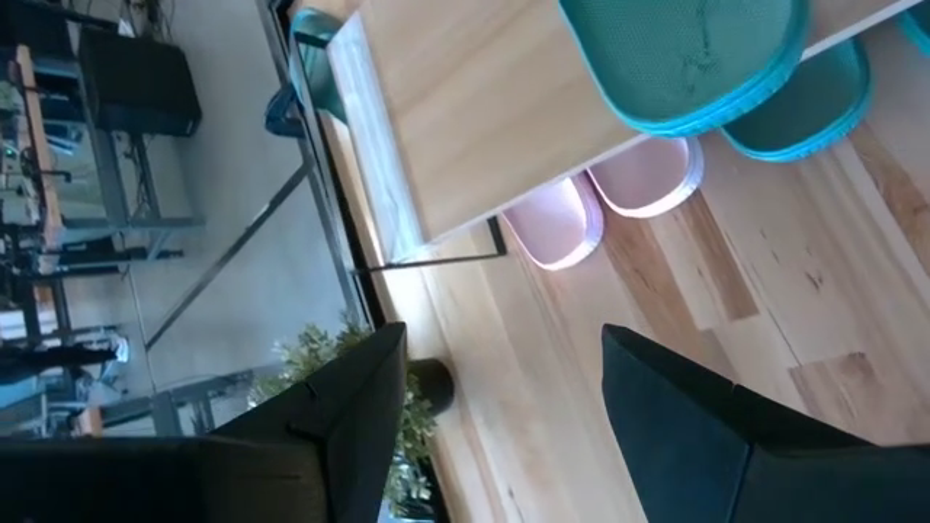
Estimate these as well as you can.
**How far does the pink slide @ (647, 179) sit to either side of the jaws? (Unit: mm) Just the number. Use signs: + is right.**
120

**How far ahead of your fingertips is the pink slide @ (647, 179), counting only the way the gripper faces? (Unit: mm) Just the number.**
249

